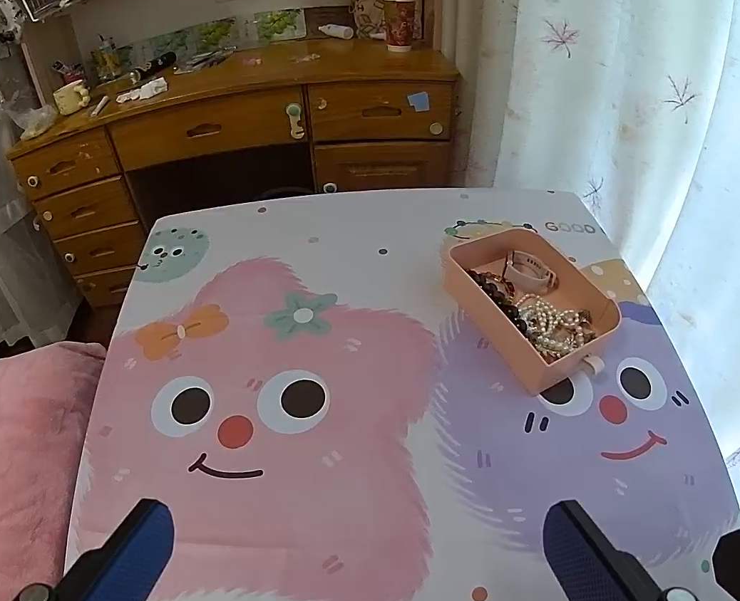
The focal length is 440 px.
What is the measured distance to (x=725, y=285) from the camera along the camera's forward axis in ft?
1.113

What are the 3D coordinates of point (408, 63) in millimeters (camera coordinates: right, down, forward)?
(94, -580, 947)

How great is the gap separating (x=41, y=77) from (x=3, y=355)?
99.5 cm

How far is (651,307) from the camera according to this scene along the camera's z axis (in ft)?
1.572

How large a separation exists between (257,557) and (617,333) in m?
0.439

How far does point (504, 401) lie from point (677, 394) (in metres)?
0.215

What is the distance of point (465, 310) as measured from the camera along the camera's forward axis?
1.536 feet

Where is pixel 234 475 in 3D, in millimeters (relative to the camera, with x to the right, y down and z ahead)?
(-116, 147, 341)

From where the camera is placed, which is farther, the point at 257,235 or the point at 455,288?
the point at 257,235

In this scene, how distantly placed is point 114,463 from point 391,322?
0.315m

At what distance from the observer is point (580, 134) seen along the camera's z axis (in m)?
0.620

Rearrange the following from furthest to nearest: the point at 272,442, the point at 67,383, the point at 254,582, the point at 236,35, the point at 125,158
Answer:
the point at 236,35, the point at 125,158, the point at 67,383, the point at 272,442, the point at 254,582

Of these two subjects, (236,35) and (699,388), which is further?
(236,35)

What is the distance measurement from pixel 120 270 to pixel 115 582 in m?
1.353

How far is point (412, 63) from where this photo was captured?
94.5 cm

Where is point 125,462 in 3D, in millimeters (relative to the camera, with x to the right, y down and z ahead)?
(-232, 144, 346)

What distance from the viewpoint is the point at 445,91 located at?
0.922 metres

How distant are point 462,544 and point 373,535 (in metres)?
0.072

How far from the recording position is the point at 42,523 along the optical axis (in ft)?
1.430

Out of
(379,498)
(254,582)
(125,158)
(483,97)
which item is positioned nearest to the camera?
(254,582)

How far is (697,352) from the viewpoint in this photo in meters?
0.394

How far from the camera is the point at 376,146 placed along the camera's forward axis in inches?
40.17

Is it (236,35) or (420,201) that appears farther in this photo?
(236,35)
